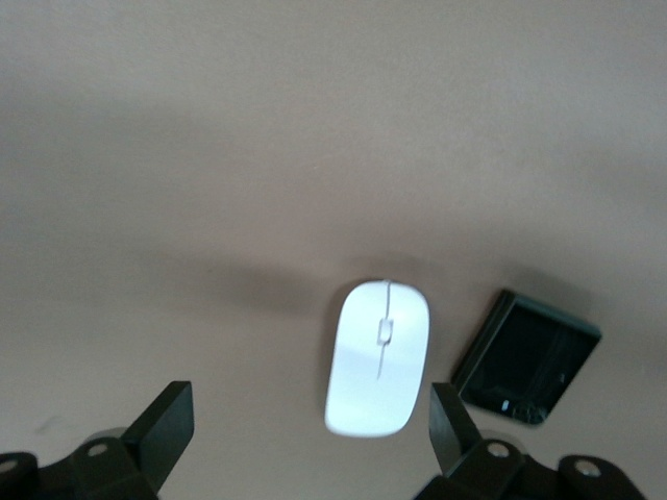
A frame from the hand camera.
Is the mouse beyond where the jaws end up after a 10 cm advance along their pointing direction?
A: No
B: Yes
A: No
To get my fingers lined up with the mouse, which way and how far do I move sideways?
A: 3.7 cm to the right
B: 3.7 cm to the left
A: 3.7 cm to the right
